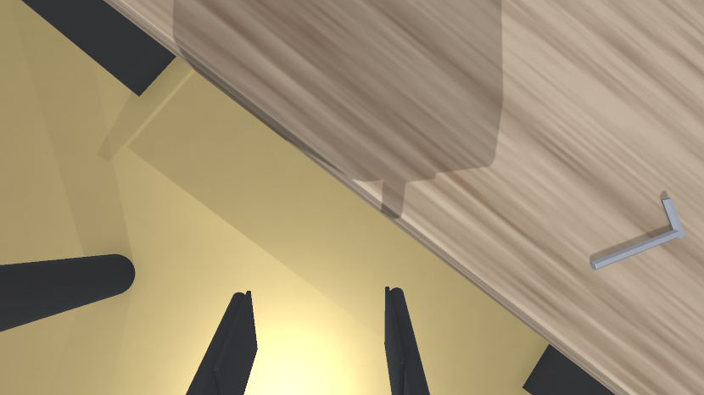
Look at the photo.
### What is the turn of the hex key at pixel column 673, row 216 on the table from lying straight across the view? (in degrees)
18

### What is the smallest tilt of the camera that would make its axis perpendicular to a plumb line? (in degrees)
81

